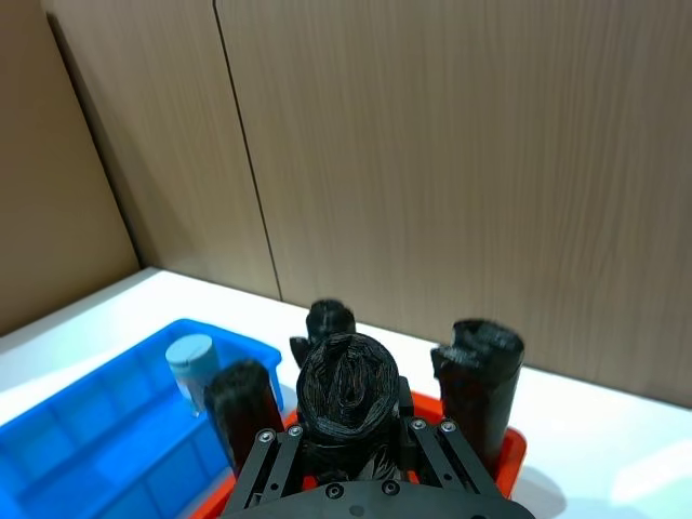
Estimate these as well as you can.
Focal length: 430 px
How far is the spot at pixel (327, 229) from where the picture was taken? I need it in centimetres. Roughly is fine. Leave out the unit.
57
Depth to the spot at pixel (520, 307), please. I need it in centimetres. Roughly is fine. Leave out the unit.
46
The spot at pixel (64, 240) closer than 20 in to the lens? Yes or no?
No
